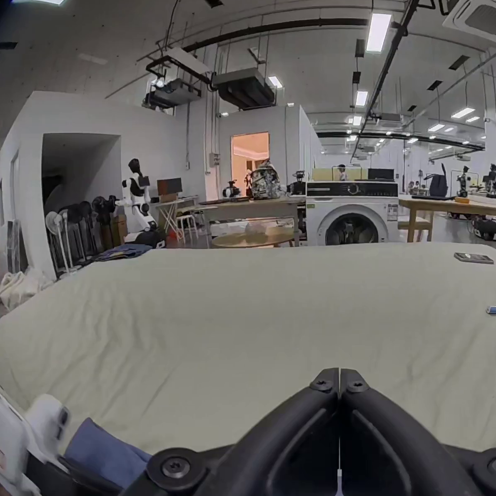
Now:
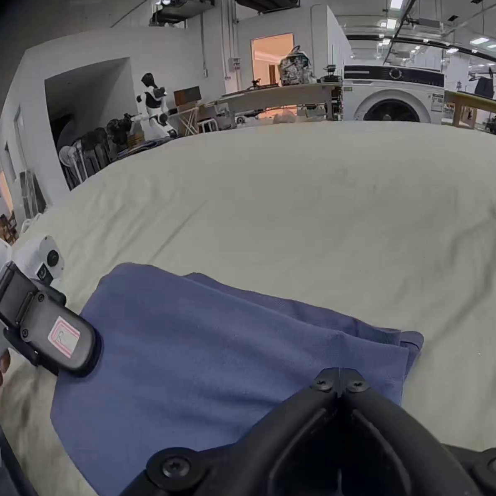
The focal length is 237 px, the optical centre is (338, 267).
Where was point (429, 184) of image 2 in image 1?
[358, 346]
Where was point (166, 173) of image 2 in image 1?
[144, 307]
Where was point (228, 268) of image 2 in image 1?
[202, 434]
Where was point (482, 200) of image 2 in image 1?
[403, 358]
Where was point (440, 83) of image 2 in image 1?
[394, 193]
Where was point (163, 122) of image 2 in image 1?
[144, 212]
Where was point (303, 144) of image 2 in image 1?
[261, 292]
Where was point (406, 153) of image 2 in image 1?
[348, 302]
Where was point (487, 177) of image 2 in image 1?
[417, 321]
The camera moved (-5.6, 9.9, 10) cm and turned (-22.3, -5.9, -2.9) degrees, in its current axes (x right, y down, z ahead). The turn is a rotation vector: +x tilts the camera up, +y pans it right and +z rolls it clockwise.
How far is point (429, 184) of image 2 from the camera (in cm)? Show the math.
In image 1: (358, 346)
Lens distortion: too large to triangulate
Estimated depth ~ 30.7 cm
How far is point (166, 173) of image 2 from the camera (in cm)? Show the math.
In image 1: (144, 307)
Lens distortion: too large to triangulate
Estimated depth ~ 42.1 cm
